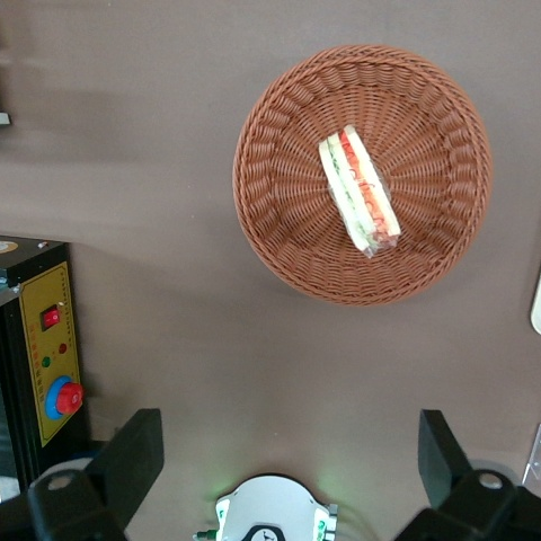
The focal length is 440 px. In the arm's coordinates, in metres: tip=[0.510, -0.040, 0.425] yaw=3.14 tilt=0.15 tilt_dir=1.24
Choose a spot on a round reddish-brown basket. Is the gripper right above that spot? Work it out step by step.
Round reddish-brown basket: pixel (419, 126)
Where the gripper would land: (330, 220)
Offset right in the picture ≈ 0.106 m
Offset up in the picture ≈ 0.111 m
Picture right, in the arm's axes = (cos(yaw), sin(yaw)) = (cos(3.14), sin(3.14)) = (-1.000, 0.002)
Picture up, in the arm's axes = (-sin(yaw), cos(yaw)) = (-0.002, -1.000)
Move = offset right · picture right + offset up · picture up = 0.106 · (-1.000, 0.002) + 0.111 · (-0.002, -1.000) = (-0.106, -0.111) m
New position = tip + move = (0.510, -0.040) + (-0.106, -0.111) = (0.404, -0.151) m
Length of the move = √((-0.106)² + (-0.111)²) = 0.153 m
Lined up (within 0.02 m)? 0.153 ≥ 0.02, so no
